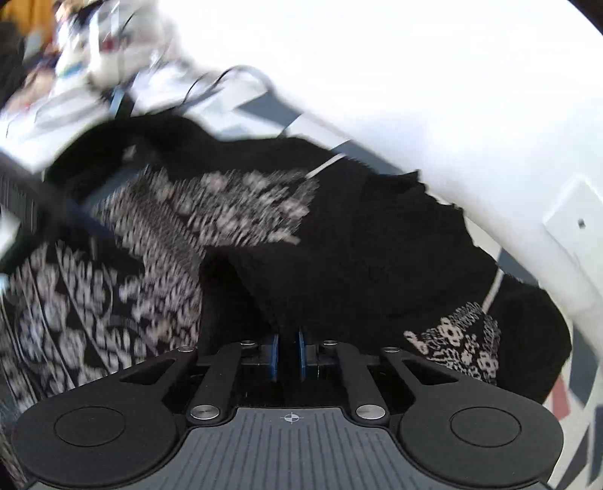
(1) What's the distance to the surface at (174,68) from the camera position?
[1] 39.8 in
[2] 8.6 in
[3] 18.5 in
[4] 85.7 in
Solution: 3
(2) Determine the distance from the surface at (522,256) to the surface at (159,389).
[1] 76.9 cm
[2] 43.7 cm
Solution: 2
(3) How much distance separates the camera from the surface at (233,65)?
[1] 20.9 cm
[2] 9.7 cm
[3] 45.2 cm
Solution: 3
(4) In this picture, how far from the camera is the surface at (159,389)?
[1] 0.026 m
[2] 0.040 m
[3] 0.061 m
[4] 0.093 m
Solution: 3
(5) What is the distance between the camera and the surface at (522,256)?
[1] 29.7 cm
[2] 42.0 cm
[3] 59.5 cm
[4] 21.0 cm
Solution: 1
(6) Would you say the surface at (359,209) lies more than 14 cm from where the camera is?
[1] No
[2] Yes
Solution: 2
